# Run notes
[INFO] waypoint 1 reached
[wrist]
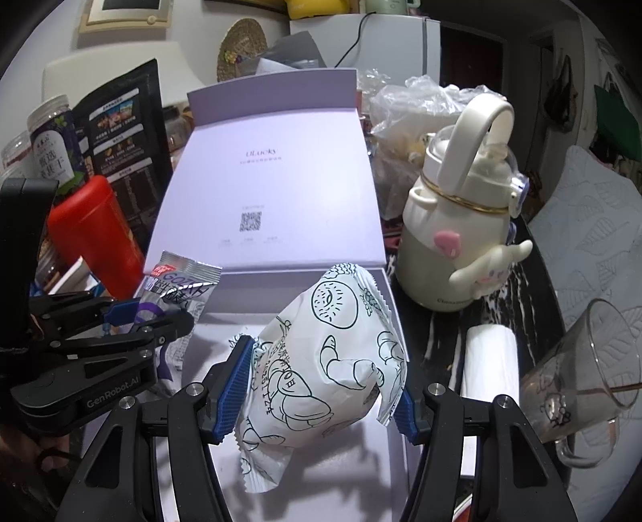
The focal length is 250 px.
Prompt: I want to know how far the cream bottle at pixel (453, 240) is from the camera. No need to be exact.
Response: 155 millimeters

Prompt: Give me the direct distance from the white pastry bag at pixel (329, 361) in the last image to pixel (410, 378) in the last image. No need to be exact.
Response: 32 millimeters

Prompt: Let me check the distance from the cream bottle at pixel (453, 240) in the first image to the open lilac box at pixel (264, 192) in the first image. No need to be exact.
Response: 167 millimeters

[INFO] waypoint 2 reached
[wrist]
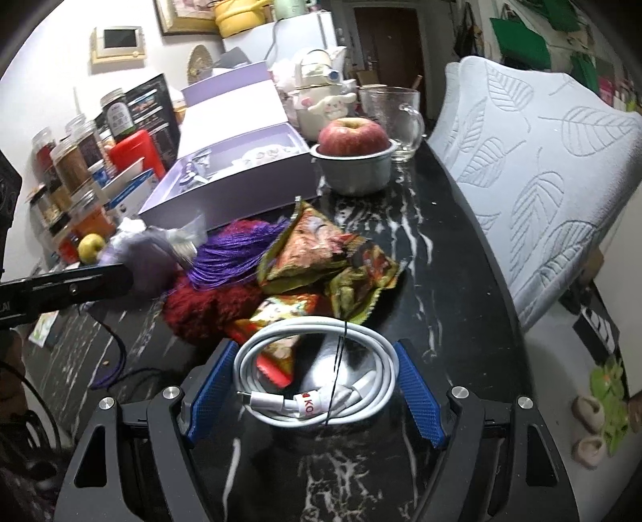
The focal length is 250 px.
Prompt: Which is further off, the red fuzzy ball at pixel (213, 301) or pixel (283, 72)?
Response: pixel (283, 72)

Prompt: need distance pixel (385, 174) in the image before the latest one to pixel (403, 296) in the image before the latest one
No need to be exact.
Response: 164 millimeters

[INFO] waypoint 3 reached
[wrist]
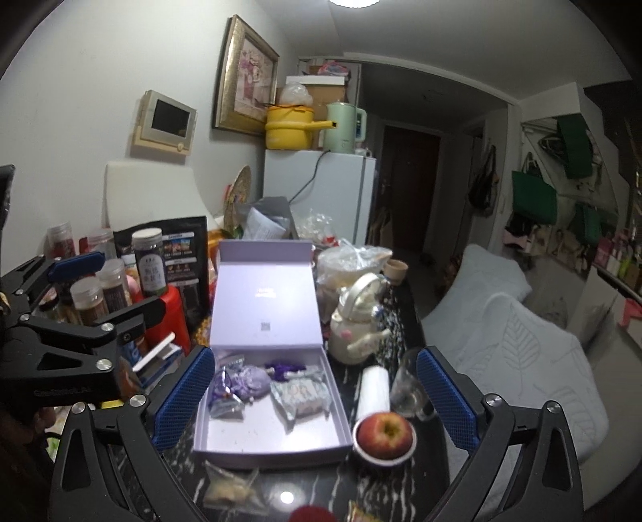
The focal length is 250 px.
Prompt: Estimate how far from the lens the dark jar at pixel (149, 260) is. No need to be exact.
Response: 357 millimeters

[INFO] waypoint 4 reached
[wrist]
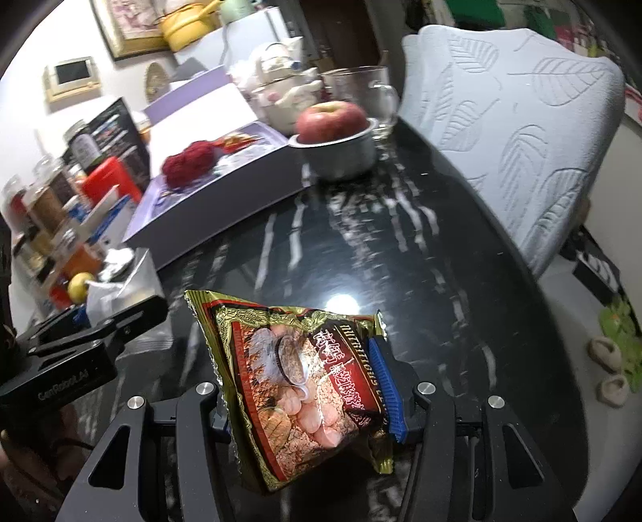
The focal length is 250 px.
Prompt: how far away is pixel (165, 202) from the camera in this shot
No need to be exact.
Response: 317 millimeters

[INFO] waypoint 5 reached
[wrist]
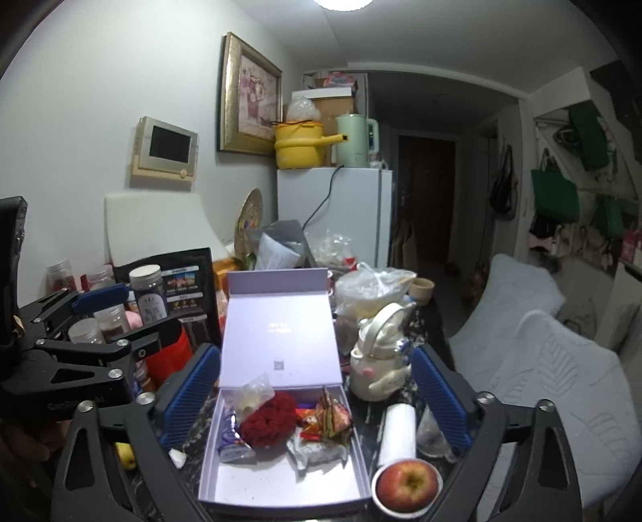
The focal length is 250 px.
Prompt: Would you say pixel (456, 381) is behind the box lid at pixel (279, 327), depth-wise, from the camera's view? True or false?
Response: false

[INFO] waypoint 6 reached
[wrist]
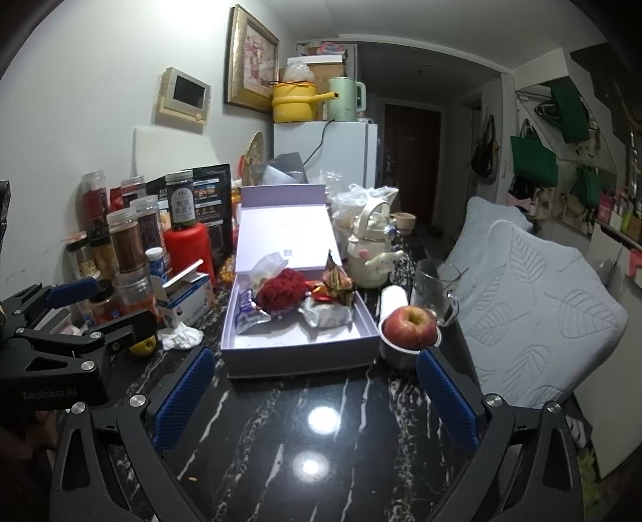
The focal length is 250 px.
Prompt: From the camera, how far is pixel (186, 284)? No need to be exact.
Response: 414 millimeters

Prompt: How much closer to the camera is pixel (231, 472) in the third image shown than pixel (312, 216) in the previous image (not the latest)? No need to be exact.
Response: 818 millimeters

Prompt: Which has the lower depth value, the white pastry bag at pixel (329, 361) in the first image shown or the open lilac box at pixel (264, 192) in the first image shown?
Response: the white pastry bag

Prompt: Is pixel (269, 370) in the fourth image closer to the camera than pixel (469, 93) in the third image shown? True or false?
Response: true

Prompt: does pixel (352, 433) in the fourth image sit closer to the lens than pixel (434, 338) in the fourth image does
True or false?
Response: true

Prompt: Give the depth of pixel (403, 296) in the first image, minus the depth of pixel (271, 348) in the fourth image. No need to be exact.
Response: 148 millimeters

